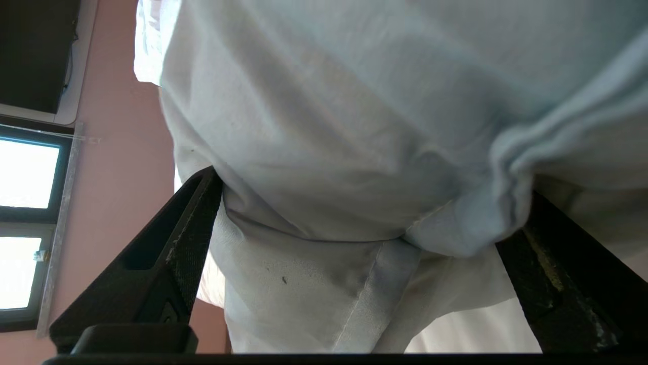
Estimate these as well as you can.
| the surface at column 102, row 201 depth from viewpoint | 2.0 m |
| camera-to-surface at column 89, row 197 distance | 2.0 m |
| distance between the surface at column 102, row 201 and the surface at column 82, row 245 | 0.3 m |
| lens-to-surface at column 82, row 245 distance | 1.9 m |
